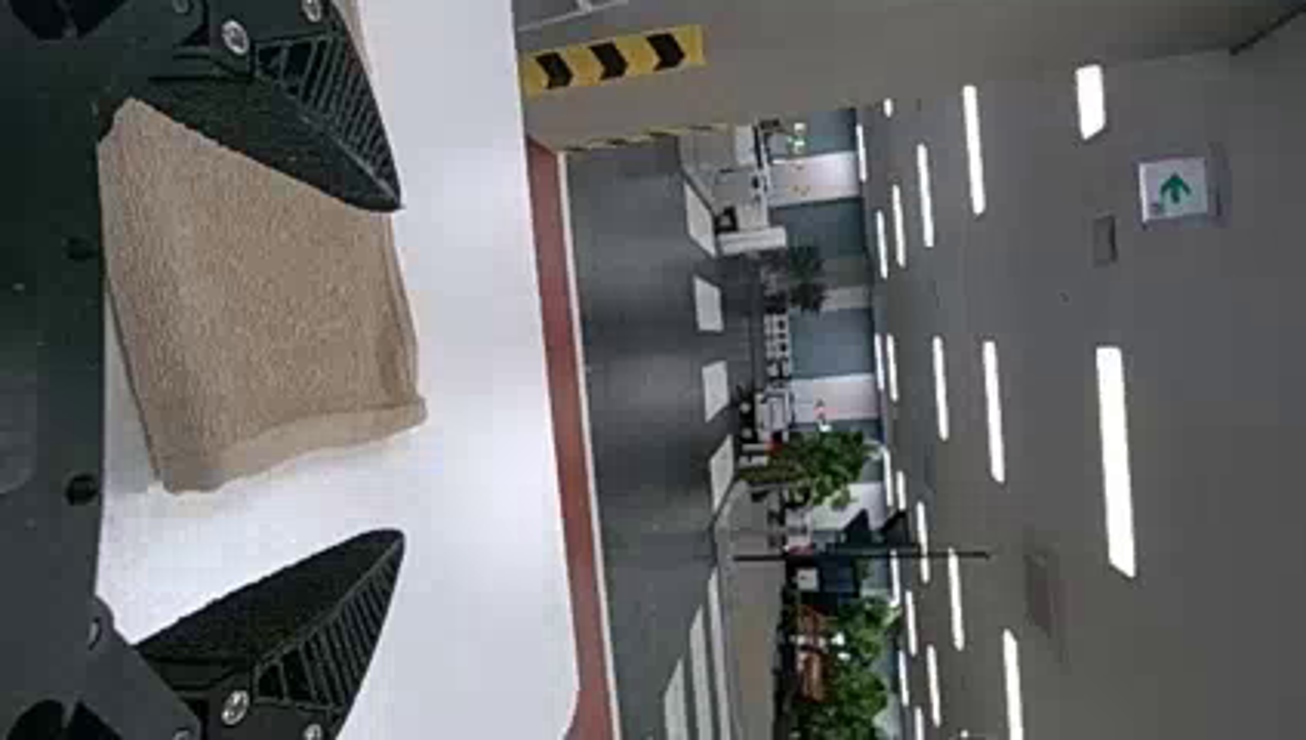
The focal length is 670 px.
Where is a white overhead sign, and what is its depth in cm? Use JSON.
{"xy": [1172, 177], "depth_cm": 262.2}
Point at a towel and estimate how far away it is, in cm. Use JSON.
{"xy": [257, 285], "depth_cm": 29.3}
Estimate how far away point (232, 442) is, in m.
0.27
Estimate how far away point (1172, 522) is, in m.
3.19
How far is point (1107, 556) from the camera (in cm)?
396.8
